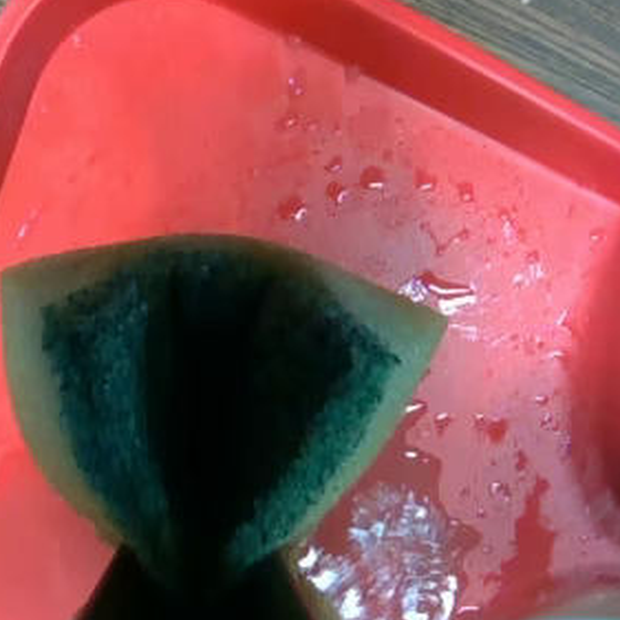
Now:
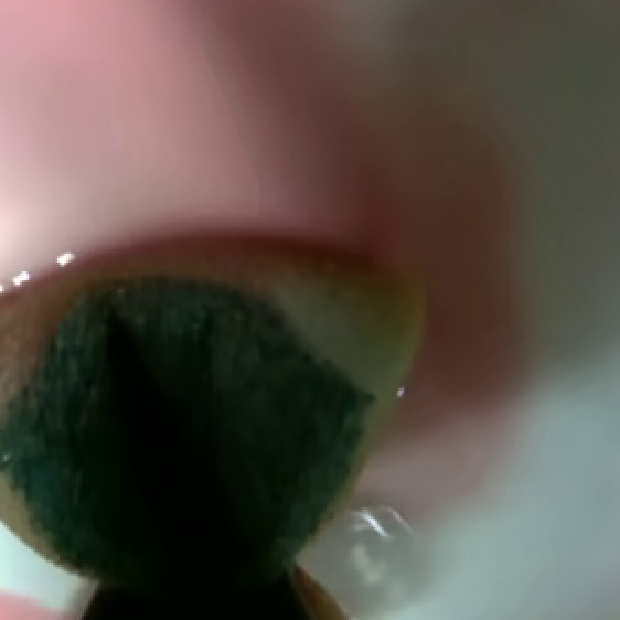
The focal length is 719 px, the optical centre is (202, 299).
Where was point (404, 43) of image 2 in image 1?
[324, 526]
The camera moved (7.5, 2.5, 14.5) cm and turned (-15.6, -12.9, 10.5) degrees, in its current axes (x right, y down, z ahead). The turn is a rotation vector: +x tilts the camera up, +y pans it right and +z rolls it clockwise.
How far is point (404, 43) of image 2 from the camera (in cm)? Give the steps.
Match in image 1: (324, 526)
Lens distortion: small
Corrected for the turn = (324, 526) rotated by (15.6, 12.9, -10.5) degrees = (514, 290)
Shift in y = 290 − 43 = 247 px
Pixels from centre = 290 − 299 = -9 px
Depth = (focal length × move down − pixels from centre × move ahead) / shift = (719 × 2.5 − (-9) × 14.5) / 247 = (1797.5 − (-130.5)) / 247 = 1928 / 247 = 7.8 cm
